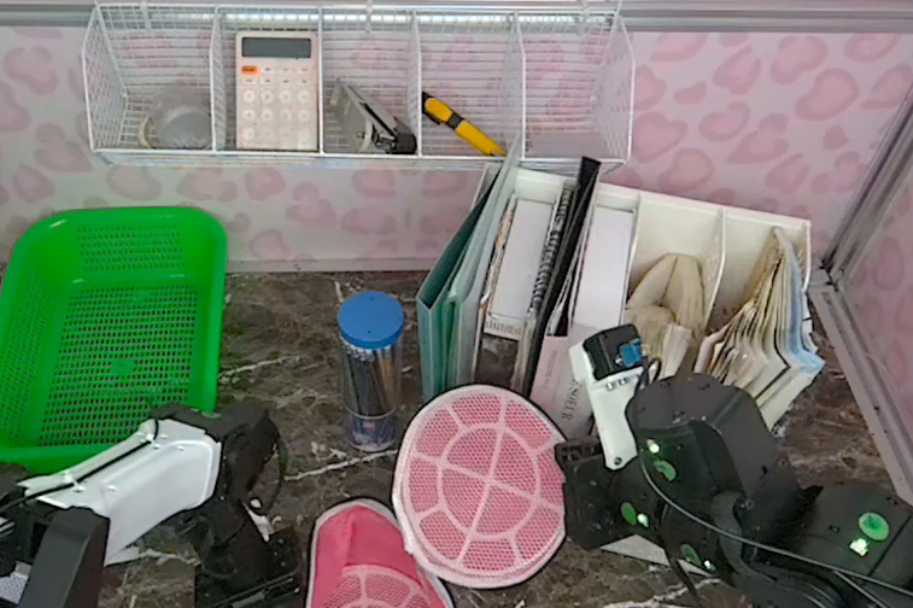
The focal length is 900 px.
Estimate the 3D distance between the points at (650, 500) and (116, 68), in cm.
74.5
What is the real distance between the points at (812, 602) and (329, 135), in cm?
71.5
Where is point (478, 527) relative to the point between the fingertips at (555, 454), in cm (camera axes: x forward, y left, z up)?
4.4, 5.6, -6.8
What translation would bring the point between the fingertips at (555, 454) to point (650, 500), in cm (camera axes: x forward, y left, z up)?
-14.3, -3.0, -1.2
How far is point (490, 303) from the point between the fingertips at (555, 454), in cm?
18.3
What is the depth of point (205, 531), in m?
0.748
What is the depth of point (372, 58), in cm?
105.5
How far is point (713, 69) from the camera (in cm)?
105.5
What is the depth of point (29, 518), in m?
0.538
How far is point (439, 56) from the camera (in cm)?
103.9
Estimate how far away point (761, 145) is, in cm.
112.9
